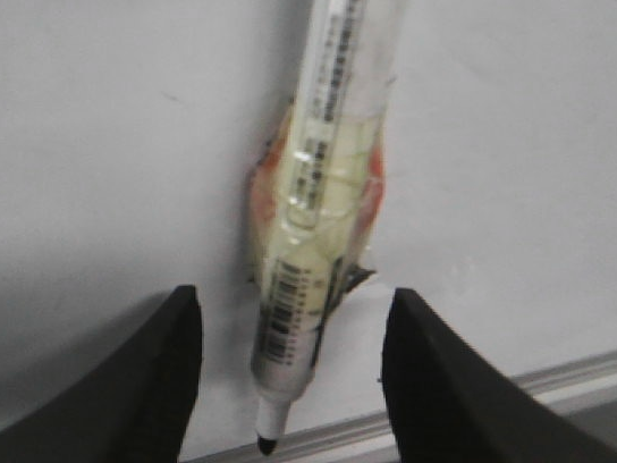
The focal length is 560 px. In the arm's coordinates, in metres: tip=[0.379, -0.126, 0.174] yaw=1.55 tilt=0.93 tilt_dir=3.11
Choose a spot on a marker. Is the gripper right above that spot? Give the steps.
Marker: at (315, 196)
Spot straight below the gripper: (295, 327)
Error right in the image: about 0.003 m
Error up in the image: about 0.017 m
Image right, in the arm's axes = (cos(yaw), sin(yaw)) = (cos(1.55), sin(1.55)) = (0.021, 1.000)
Image up, in the arm's axes = (-sin(yaw), cos(yaw)) = (-1.000, 0.021)
Move = error right * image right + error up * image up = 0.003 * (0.021, 1.000) + 0.017 * (-1.000, 0.021) = (-0.017, 0.003) m
Target = tip + move = (0.379, -0.126) + (-0.017, 0.003) = (0.362, -0.123) m
Distance to move = sqrt((-0.017)^2 + 0.003^2) = 0.017 m
Lined up (within 0.02 m)? 0.017 < 0.02, so yes
